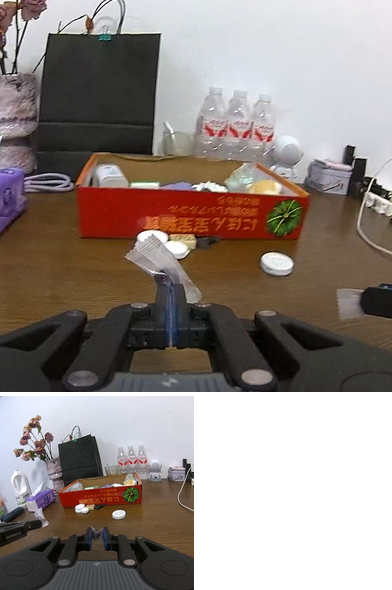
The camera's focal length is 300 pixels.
Question: Is the dark clip seen at <208, 242> at a shallower depth than the spot at pixel <364, 143>? Return a boolean.
Answer: true

Question: Is the wooden table seen at <33, 282> at a shallower depth than the red box seen at <192, 214>? Return a boolean.
Answer: true

Question: Is the spot at pixel <134, 133> at a shallower depth than the white round lid seen at <277, 263>? Return a boolean.
Answer: false

Question: Is the spot at pixel <240, 199> at a shallower depth than the spot at pixel <365, 113>? Return a boolean.
Answer: true

Question: Is the small tan block seen at <183, 239> at a shallower depth than the spot at pixel <63, 30>? Return a boolean.
Answer: true

Question: Is the spot at pixel <95, 40> at a shallower depth than the spot at pixel <376, 14>? Return a boolean.
Answer: true

Question: What's the distance between the white round lid seen at <277, 263> and the small tan block seen at <183, 239>? No need to be exact.
Answer: 12 centimeters

